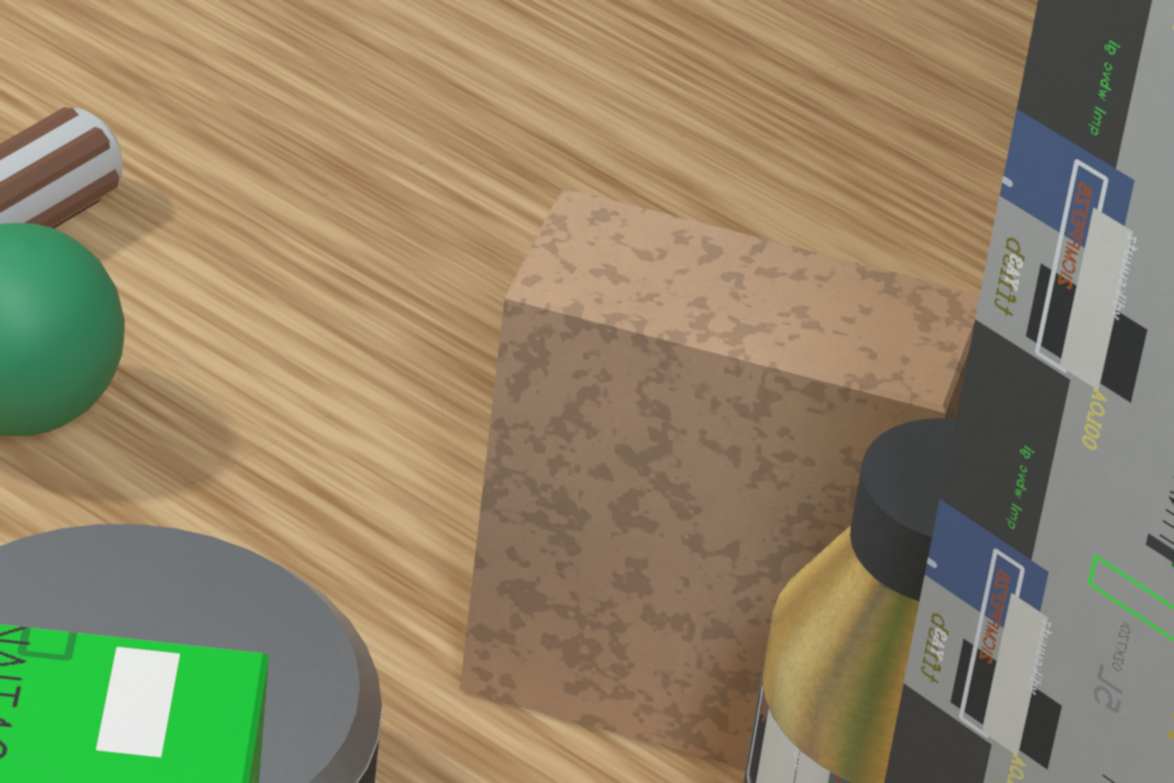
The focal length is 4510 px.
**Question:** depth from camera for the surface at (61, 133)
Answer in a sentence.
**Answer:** The depth of the surface at (61, 133) is 0.891 meters.

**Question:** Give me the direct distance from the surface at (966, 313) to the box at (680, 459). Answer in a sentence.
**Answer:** distance from the surface at (966, 313) to the box at (680, 459) is roughly 0.054 meters

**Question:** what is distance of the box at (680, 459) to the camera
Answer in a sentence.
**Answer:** From where the picture was taken, the box at (680, 459) is about 0.758 meters away.

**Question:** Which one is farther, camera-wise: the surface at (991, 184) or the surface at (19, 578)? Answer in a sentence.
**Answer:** In terms of distance to the camera, between the surface at (991, 184) and the surface at (19, 578) the larger belongs to the surface at (991, 184).

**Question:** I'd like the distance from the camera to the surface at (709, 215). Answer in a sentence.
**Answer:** From where the picture was taken, the surface at (709, 215) is about 0.924 meters away.

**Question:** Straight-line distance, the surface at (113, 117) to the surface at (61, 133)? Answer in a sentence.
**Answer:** The 3D distance between the surface at (113, 117) and the surface at (61, 133) comes to 0.040 meters.

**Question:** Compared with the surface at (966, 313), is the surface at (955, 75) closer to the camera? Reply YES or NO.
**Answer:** NO

